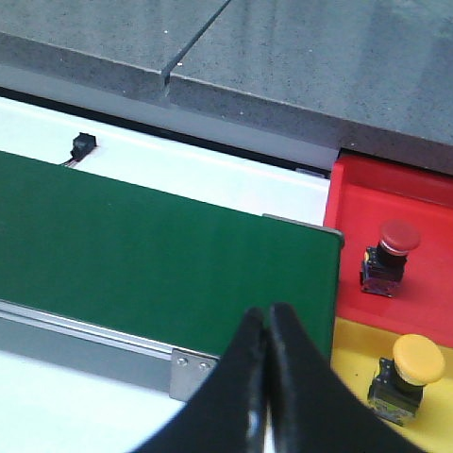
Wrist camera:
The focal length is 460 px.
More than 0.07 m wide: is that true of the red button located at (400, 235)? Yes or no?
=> No
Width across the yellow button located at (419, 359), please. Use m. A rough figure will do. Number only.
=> 0.04
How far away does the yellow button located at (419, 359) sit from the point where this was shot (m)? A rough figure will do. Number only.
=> 0.34
